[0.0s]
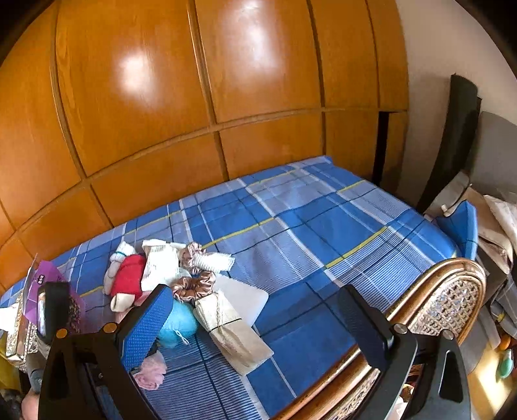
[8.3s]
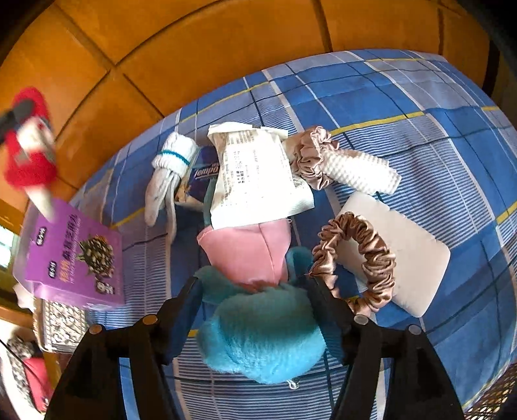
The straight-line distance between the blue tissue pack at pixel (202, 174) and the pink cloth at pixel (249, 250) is 10.5 centimetres.
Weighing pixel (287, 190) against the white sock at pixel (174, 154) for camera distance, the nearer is pixel (287, 190).
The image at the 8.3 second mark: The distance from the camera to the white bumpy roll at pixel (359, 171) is 13.4 centimetres.
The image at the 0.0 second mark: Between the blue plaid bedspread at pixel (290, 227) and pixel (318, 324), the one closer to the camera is pixel (318, 324).
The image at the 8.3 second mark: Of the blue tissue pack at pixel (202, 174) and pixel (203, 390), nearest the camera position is pixel (203, 390).
